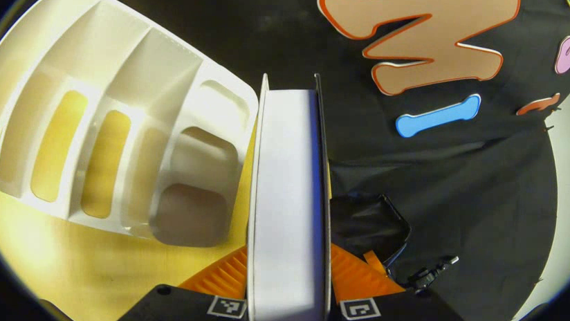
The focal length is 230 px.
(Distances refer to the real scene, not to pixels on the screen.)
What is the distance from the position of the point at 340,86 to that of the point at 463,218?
1.023m

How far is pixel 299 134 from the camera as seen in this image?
0.127 metres

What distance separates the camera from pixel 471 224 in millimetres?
771

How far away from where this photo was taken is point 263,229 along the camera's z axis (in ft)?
0.347

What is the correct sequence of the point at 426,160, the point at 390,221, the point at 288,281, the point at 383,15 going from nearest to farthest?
the point at 288,281 → the point at 383,15 → the point at 390,221 → the point at 426,160

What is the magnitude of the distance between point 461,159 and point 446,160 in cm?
9.6

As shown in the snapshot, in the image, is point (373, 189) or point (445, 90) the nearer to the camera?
point (445, 90)

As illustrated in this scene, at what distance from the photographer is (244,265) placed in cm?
11.2

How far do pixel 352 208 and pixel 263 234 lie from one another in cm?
41.3

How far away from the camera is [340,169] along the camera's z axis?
93.7 centimetres

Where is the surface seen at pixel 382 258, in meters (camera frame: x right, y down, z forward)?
(0.195, 0.231, 0.373)

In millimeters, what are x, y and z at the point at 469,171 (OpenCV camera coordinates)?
(923, 88, 812)

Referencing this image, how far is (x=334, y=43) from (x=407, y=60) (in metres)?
0.130

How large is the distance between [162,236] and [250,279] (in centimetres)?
12.9

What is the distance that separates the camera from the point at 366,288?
3.31 inches

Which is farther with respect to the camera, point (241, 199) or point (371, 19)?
point (241, 199)

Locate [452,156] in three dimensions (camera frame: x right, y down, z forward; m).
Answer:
(0.785, -0.007, 0.808)

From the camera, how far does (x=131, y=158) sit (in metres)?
0.260

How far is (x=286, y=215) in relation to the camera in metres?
0.108

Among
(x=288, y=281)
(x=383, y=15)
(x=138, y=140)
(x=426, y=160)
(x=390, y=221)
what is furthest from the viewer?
(x=426, y=160)

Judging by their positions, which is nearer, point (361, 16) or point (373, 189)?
point (361, 16)

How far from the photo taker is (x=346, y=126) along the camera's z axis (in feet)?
1.864

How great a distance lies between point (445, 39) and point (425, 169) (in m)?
0.841
